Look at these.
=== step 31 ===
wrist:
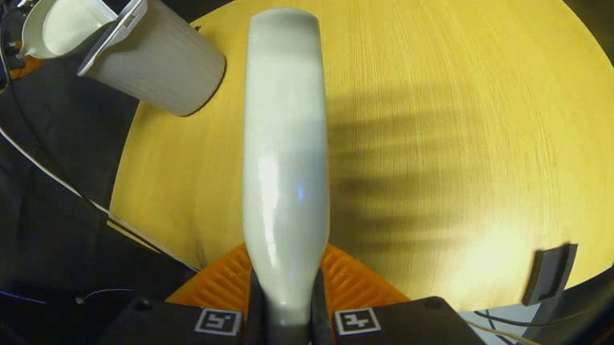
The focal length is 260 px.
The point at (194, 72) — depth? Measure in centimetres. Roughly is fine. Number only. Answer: 40
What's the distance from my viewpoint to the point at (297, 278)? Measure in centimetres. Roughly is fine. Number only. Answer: 10
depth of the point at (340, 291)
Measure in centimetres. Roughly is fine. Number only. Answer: 10
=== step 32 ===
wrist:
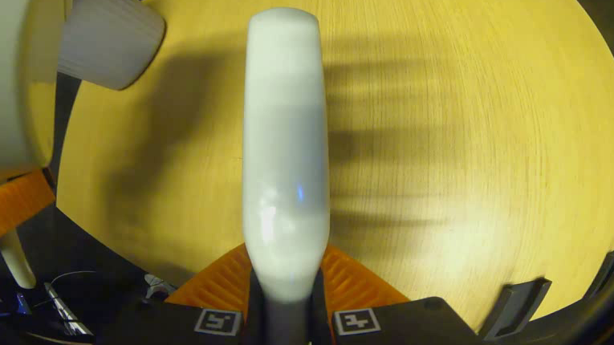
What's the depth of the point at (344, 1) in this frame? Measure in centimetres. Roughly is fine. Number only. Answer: 24
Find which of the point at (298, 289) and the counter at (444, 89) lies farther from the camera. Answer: counter at (444, 89)
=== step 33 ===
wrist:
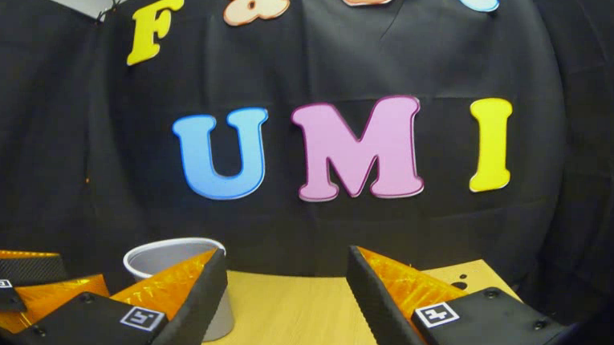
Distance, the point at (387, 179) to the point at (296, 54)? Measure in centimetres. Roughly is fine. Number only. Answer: 35
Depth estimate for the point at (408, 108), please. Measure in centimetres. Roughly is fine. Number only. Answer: 47
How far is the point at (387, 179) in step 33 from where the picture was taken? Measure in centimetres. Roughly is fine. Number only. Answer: 50
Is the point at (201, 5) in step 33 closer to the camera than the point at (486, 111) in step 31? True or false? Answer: false
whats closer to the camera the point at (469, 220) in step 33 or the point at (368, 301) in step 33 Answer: point at (368, 301) in step 33
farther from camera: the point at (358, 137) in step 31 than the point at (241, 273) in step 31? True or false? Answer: true
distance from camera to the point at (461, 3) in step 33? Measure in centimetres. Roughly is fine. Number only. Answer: 40
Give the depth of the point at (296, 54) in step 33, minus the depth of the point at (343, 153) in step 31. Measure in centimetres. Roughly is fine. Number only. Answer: 18
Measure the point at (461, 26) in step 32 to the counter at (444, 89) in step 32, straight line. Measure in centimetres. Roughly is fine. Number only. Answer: 9
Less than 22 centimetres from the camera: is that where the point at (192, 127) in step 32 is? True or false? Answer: false
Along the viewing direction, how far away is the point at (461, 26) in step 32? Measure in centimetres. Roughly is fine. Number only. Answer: 19
